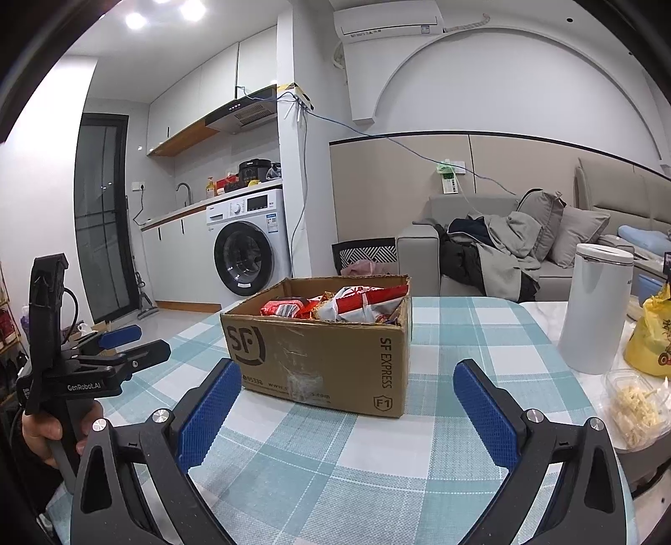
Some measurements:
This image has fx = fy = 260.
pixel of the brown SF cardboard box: x=318, y=357
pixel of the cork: no cork in view
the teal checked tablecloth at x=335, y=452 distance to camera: 19 cm
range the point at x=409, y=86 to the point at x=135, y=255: 296 cm
